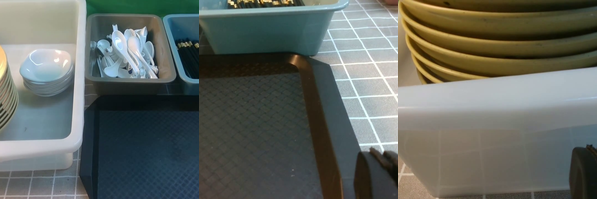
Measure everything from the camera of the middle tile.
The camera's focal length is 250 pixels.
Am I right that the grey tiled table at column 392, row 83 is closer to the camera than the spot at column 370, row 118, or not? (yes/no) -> No
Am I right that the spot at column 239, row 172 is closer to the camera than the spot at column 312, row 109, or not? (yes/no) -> Yes
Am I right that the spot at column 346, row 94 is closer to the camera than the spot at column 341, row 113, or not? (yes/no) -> No
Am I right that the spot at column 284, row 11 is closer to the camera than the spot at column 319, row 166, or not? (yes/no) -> No
